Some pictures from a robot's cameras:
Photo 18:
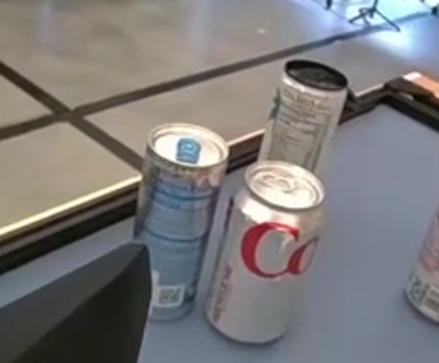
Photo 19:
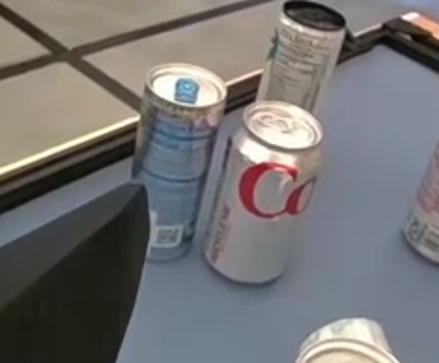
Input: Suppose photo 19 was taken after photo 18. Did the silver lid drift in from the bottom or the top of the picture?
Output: the bottom
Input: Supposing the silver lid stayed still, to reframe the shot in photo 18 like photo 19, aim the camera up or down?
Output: down
